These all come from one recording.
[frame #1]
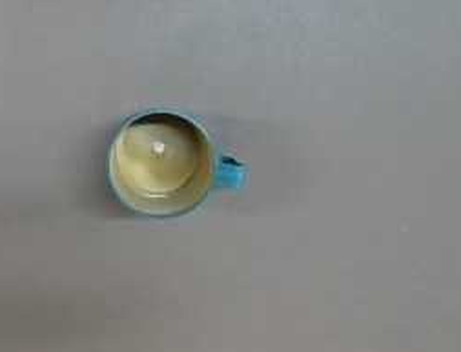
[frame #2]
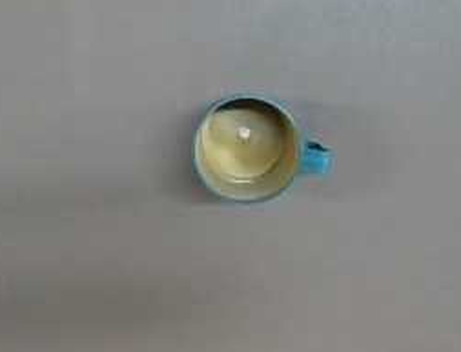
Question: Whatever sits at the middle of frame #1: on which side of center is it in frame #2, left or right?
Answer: right

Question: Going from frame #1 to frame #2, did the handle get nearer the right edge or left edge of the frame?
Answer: right edge

